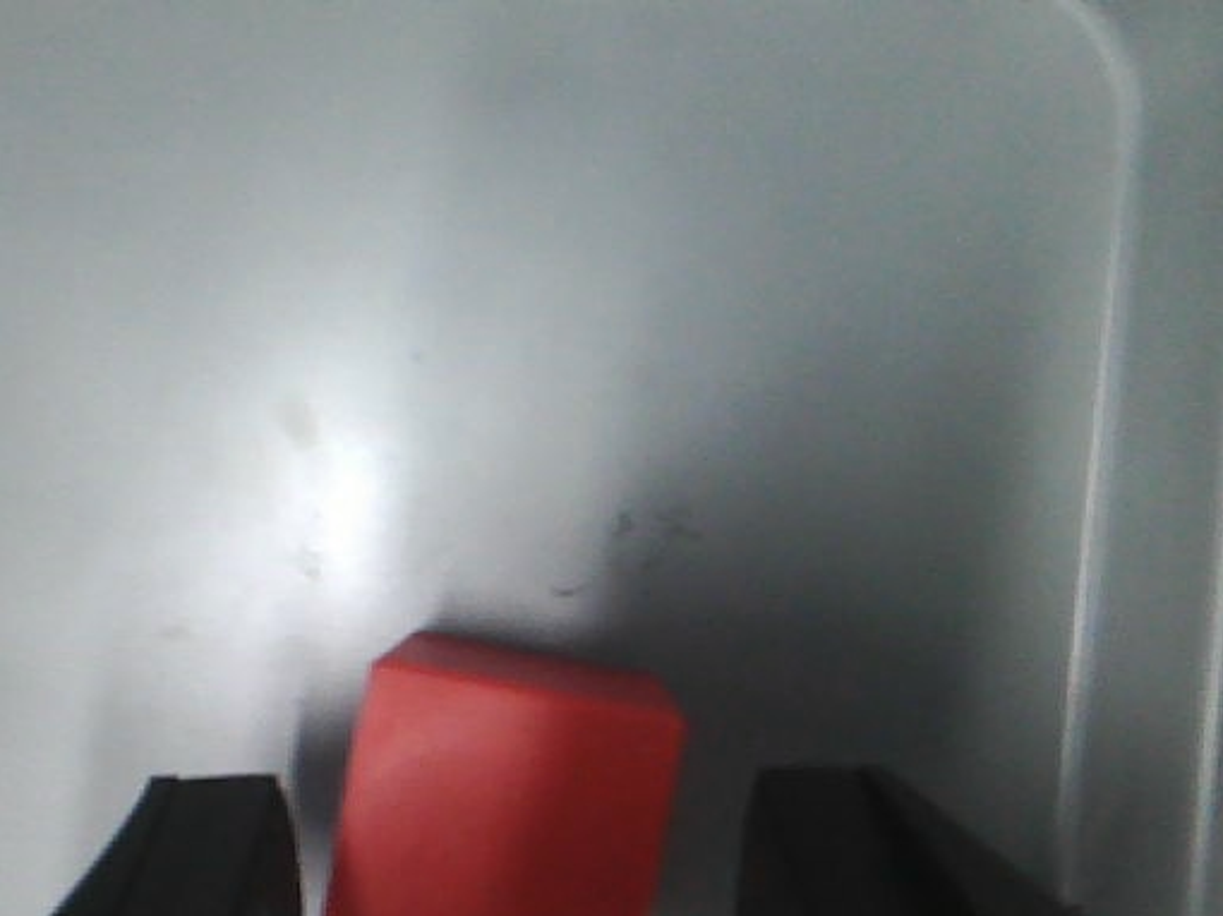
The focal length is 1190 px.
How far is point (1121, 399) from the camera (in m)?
0.154
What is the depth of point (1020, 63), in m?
0.155
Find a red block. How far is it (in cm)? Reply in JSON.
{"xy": [502, 830], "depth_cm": 12.3}
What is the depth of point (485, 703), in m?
0.124
